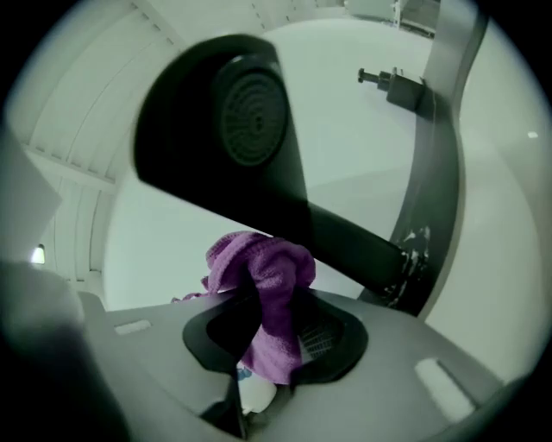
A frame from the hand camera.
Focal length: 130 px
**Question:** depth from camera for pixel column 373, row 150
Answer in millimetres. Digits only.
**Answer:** 160

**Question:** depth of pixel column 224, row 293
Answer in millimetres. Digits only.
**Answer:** 79

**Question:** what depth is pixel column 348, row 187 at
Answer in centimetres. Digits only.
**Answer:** 16.7

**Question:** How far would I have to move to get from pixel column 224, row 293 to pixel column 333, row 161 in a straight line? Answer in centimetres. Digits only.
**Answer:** 21.2

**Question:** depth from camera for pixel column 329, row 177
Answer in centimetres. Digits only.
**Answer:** 17.8

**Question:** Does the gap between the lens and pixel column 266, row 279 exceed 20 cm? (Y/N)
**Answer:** N

